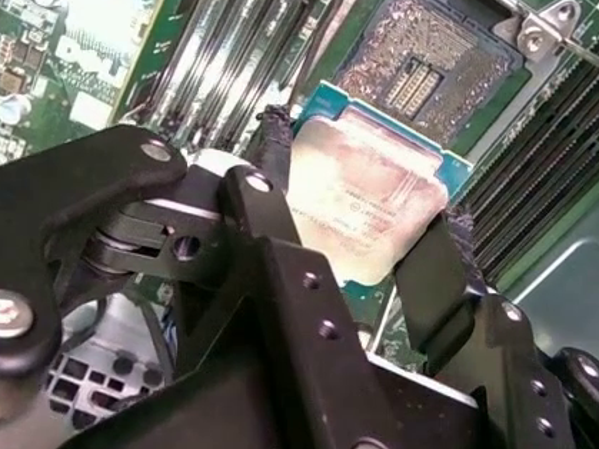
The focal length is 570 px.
Between the cpu at (359, 196) and the spot at pixel (582, 17), the one closer to the camera is the cpu at (359, 196).
The spot at pixel (385, 425) is at a depth of 67 millimetres.
Measured from the camera, the spot at pixel (356, 359) is 75 millimetres away.
The spot at pixel (79, 288) has a depth from the camera of 96 millimetres.
Along the camera's viewing axis, the spot at pixel (192, 239) is 107 millimetres out.
From the viewpoint of this photo, the spot at pixel (190, 33) is 188 millimetres away.
The distance of the spot at pixel (385, 425) from the cpu at (359, 196) is about 82 millimetres.
From the lens, the spot at pixel (579, 331) is about 204 millimetres away.
